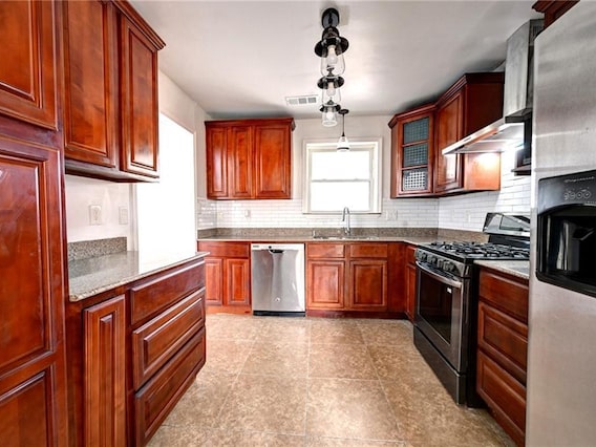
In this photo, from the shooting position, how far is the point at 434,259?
216 centimetres

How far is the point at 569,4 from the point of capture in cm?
143

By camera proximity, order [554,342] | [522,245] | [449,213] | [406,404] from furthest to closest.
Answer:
[449,213]
[522,245]
[406,404]
[554,342]

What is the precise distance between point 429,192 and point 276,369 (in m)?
2.44

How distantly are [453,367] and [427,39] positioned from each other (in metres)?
2.34

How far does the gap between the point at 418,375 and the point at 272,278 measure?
1760 mm

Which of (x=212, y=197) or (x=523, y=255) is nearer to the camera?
(x=523, y=255)

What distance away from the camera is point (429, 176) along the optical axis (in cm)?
312

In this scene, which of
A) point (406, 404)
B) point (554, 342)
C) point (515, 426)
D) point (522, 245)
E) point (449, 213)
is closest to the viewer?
point (554, 342)

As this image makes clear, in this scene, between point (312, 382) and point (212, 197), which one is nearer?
point (312, 382)

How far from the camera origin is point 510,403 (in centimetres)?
145

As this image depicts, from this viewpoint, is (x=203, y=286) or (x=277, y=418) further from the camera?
(x=203, y=286)

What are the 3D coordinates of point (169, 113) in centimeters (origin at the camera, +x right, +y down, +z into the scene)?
(-126, -107, 268)

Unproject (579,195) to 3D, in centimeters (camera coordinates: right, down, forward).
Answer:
(90, -9, 89)

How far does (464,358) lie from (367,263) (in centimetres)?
151

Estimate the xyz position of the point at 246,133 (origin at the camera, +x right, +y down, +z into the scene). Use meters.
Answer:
(-0.67, -1.14, 3.51)

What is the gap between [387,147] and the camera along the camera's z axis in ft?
12.3

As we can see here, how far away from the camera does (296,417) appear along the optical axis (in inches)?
65.0

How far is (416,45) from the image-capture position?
2.14 metres

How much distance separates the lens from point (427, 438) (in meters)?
1.51

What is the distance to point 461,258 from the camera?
1.83m

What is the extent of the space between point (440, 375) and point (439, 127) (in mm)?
2385

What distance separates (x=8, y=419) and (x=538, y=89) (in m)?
2.10
